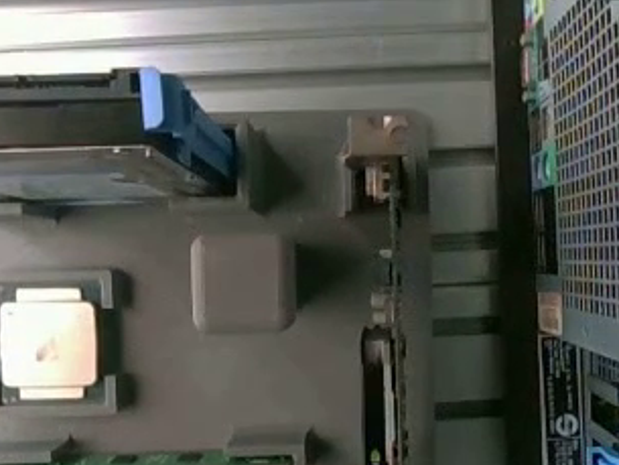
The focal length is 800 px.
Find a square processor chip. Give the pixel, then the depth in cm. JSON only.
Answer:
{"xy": [49, 346], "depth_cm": 36.2}

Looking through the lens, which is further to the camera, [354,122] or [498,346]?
[498,346]

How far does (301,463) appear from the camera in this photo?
0.35 metres

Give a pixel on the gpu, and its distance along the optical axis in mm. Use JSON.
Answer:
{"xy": [388, 378], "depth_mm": 293}

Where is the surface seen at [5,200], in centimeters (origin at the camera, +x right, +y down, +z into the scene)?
(-12.5, -1.3, 34.3)

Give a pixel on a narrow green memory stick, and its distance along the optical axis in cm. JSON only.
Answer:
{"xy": [139, 459], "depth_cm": 35.9}

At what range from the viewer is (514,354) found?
356 millimetres

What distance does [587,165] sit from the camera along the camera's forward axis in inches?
10.91

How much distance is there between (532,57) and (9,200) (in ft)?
0.75

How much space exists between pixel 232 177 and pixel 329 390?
0.360 ft

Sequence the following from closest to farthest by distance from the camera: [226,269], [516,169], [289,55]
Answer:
1. [226,269]
2. [516,169]
3. [289,55]

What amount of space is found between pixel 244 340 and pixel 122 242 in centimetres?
7.2

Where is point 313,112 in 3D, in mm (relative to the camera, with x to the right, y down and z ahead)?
(3, -55, 376)

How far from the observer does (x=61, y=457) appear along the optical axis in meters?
0.36

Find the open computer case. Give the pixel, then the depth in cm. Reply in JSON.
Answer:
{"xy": [599, 133], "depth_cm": 26.1}

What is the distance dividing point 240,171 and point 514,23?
14.1 cm

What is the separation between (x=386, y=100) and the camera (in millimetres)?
379

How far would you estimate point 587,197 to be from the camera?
0.911 feet

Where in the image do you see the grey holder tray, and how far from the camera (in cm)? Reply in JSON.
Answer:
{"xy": [179, 390], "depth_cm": 37.4}

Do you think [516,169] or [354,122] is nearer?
[354,122]

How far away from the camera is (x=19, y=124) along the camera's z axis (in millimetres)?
229

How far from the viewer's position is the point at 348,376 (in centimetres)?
37.0
